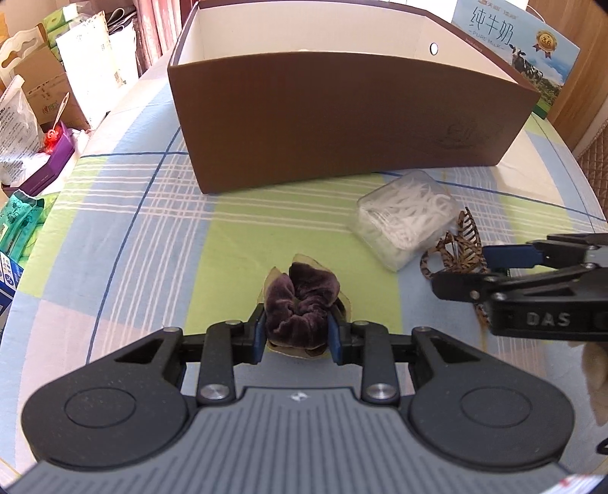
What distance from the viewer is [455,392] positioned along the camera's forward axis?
5.4 cm

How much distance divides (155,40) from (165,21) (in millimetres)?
117

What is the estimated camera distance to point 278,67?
0.14 meters

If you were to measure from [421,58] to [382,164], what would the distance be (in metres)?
0.28

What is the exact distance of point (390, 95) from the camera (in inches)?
6.95

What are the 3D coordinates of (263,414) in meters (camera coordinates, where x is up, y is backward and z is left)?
(-0.038, -0.053, 0.008)

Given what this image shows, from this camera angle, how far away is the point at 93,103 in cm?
77.6

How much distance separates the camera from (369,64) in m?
0.15

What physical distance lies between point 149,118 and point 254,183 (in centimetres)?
19.0

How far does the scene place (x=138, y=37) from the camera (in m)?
1.00

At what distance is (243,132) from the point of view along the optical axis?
18.3 centimetres

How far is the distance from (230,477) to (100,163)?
0.33 metres

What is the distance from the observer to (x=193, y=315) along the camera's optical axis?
0.18 m

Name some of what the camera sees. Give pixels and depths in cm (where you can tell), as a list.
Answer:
- quilted chair (597, 155)
- milk carton box (532, 49)
- open brown cardboard box (342, 113): 18.6 cm
- purple box (53, 161)
- dark purple velvet scrunchie (300, 300): 14.8 cm

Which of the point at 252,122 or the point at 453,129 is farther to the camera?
the point at 453,129

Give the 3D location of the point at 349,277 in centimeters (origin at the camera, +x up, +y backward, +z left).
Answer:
(-2.6, -20.1, -3.7)

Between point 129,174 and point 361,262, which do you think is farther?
point 129,174

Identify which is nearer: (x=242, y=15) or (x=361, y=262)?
(x=361, y=262)
